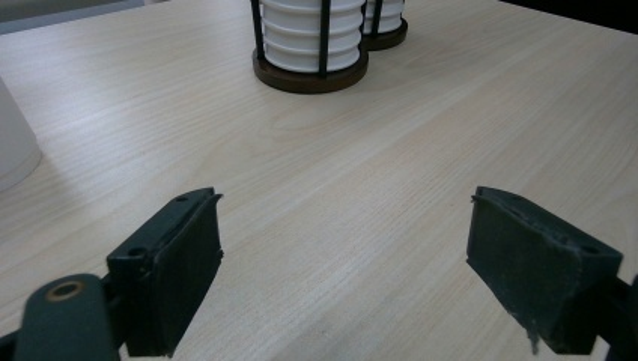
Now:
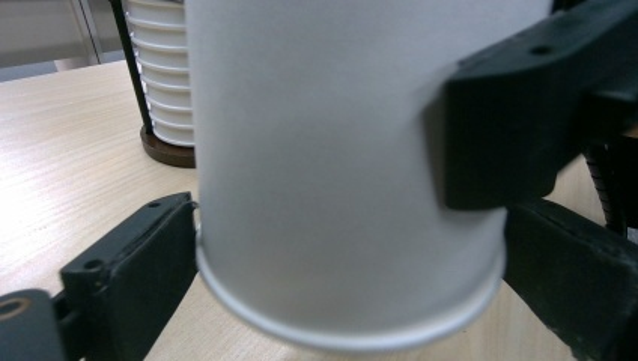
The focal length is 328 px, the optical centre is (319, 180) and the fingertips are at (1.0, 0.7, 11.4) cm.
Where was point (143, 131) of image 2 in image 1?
[255, 56]
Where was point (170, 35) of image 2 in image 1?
out of view
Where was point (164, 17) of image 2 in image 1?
out of view
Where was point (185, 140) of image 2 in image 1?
[300, 65]
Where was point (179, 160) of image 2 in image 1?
[292, 84]
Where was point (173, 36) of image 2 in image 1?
out of view
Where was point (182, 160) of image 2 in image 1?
[295, 85]
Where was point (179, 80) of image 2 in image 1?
[301, 1]
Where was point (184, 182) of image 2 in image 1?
[296, 107]
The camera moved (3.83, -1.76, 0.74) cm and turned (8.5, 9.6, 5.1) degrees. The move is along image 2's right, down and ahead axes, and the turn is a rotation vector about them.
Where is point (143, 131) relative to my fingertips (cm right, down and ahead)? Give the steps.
In image 1: (255, 56)
Lens distortion: small
Corrected for the turn = (255, 56) rotated by (-8.5, -9.6, -5.1) degrees = (191, 113)
Shift in x = 191 − 143 = 48 px
Pixels from centre = 191 − 319 = -128 px
Depth = (focal length × move right − pixels from centre × move ahead) / shift = (328 × 3.83 − (-128) × 0.74) / 48 = (1256.24 − (-94.72)) / 48 = 1350.96 / 48 = 28.1 cm
Right of the camera ≈ -15.2 cm
Down from the camera ≈ -4.3 cm
Offset = (right, down, depth) − fingertips = (-15.2, -4.3, 28.1) − (1.0, 0.7, 11.4) = (-16.2, -5.0, 16.7) cm
Would the fingertips close on that exact spot? no
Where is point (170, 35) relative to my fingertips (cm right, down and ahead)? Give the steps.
In image 1: out of view, so can't triangulate
Estimated depth ≈ 21.6 cm
Right of the camera ≈ -9.9 cm
Down from the camera ≈ -9.7 cm
Offset = (right, down, depth) − fingertips = (-9.9, -9.7, 21.6) − (1.0, 0.7, 11.4) = (-10.9, -10.4, 10.2) cm
Would the fingertips close on that exact spot? no
